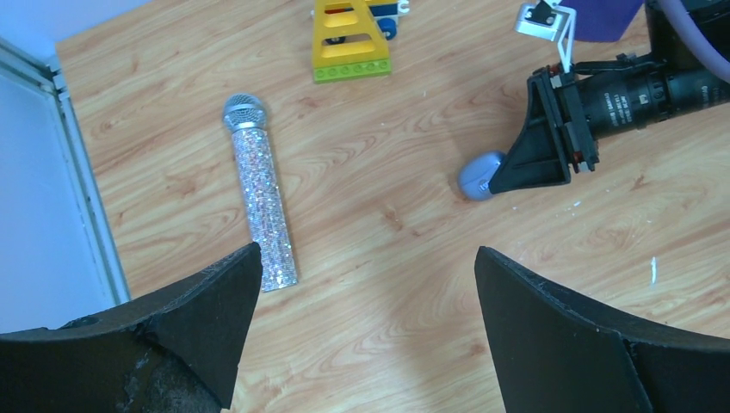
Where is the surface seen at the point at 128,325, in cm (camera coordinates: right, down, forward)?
(-4.6, 2.2, 6.9)

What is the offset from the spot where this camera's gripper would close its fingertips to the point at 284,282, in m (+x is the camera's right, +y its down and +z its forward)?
(-0.091, 0.060, 0.247)

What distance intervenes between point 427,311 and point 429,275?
3.9 centimetres

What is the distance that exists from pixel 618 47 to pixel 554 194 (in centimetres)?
20.6

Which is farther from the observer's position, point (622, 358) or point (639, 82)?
point (639, 82)

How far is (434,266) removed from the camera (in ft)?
1.38

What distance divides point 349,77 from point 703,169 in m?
0.42

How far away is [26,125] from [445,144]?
0.54m

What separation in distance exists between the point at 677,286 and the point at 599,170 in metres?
0.15

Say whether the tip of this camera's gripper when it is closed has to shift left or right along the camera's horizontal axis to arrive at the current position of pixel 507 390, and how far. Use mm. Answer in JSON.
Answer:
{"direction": "right", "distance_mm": 43}

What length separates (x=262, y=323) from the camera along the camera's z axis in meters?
0.42

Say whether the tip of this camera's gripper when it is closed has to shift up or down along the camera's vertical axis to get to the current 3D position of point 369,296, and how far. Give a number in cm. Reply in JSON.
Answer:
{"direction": "down", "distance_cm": 8.0}

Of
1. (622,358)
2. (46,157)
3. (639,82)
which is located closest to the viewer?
(622,358)

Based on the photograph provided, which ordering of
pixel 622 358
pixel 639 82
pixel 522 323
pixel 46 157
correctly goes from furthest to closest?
pixel 46 157, pixel 639 82, pixel 522 323, pixel 622 358

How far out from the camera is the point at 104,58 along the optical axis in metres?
0.50

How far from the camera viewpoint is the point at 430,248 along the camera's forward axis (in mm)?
425

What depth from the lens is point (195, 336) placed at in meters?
0.09

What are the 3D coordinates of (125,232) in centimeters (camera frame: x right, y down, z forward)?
(-30.4, 2.8, 45.5)

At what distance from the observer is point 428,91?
459 millimetres

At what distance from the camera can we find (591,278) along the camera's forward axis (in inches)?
15.99

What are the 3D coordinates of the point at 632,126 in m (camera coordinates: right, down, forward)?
(0.218, -0.070, 0.308)

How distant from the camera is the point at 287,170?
1.491ft

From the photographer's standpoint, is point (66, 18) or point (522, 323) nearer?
point (522, 323)

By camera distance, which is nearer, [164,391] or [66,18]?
[164,391]

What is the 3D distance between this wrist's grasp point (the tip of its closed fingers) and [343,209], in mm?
294

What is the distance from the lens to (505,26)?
468 millimetres

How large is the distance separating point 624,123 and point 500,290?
0.884ft
